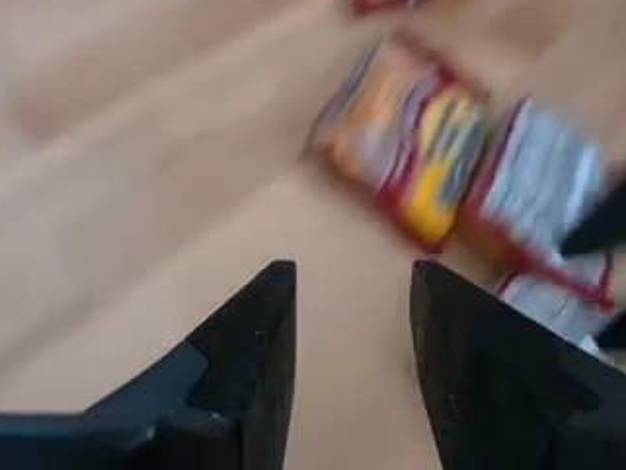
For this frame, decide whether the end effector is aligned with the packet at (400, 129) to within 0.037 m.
no
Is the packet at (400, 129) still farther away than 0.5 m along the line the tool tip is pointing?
no
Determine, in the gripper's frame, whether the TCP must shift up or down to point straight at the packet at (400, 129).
down
